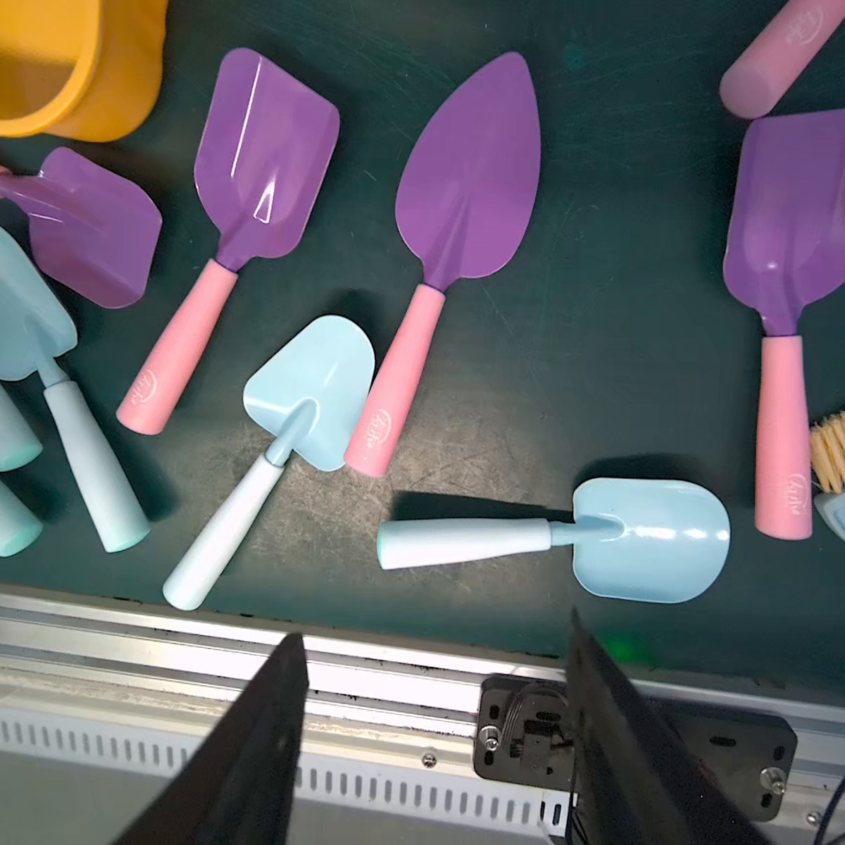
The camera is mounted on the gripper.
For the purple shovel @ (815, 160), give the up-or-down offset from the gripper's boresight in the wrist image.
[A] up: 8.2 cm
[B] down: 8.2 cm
[A] up: 8.2 cm
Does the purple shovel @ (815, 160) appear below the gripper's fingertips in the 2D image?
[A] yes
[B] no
[B] no
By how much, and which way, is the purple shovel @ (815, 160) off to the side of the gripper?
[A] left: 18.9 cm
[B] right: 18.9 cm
[B] right: 18.9 cm
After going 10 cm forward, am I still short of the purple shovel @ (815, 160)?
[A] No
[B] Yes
[B] Yes
